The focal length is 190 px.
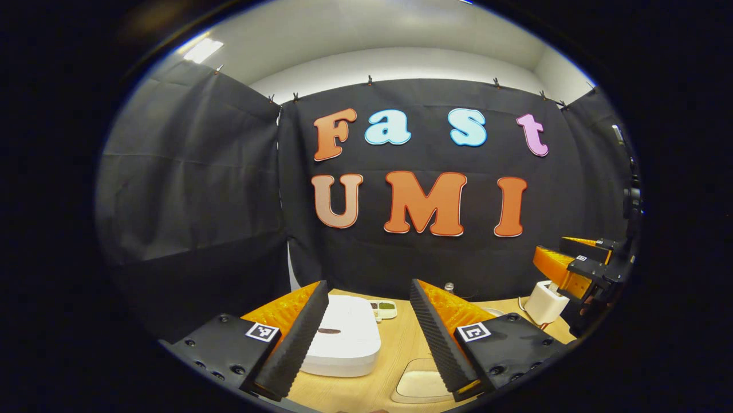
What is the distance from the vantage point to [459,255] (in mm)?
734

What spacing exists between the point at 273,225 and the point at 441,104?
122.8cm

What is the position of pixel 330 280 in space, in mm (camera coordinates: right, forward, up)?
(-236, 1080, -515)

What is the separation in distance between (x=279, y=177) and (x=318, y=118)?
1.705 feet

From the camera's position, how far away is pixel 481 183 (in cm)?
67.5

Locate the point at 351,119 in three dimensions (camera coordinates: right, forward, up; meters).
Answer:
(-0.093, 0.937, 0.596)

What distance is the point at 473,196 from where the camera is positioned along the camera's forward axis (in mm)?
697

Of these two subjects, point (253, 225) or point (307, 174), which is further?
point (307, 174)

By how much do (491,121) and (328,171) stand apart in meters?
0.928

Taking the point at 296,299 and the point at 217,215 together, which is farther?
the point at 217,215

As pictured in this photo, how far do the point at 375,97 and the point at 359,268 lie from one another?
110.7 centimetres

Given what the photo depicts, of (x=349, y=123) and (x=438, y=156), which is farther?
(x=349, y=123)

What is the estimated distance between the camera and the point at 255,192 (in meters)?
0.898

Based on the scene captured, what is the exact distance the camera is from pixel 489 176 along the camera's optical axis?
0.654m

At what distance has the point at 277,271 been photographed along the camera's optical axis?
1.044 meters

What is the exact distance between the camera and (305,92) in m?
1.106

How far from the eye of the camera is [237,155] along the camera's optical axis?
77.8 cm

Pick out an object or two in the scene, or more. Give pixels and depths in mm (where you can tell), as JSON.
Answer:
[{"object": "wooden bench", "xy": [395, 350]}, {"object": "white chopstick holder", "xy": [544, 304]}, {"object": "shallow pale tray", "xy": [421, 384]}, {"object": "white rice cooker", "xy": [343, 338], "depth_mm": 456}, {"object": "small white dish", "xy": [385, 310], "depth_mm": 709}]
